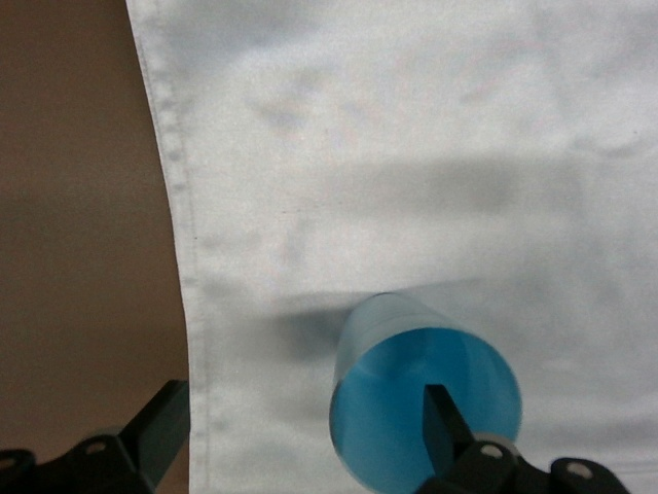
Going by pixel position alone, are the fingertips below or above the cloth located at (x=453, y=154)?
below
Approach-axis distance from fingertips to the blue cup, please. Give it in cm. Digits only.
6.8
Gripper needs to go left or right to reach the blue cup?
right
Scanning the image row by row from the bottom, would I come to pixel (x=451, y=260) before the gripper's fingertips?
no
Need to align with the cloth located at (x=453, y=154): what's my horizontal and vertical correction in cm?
right: 7.8, then up: 11.0
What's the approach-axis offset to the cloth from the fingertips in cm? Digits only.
6.6
